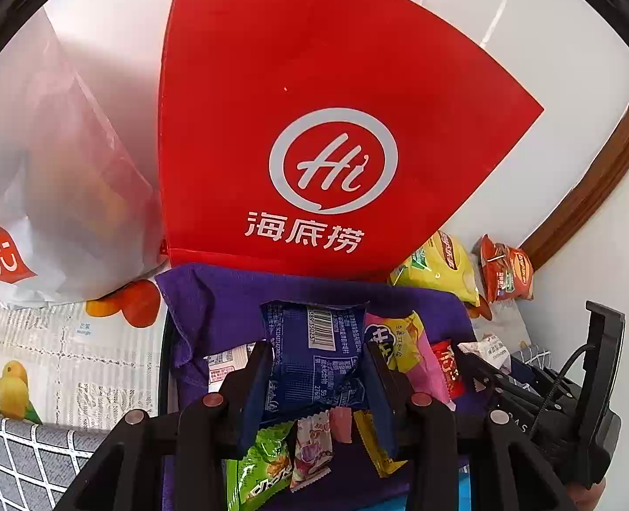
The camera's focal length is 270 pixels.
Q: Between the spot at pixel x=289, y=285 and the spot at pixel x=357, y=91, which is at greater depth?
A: the spot at pixel x=289, y=285
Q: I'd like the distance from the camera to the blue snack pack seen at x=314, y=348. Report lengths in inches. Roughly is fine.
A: roughly 4 inches
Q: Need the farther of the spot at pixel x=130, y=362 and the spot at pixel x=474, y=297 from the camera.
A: the spot at pixel x=474, y=297
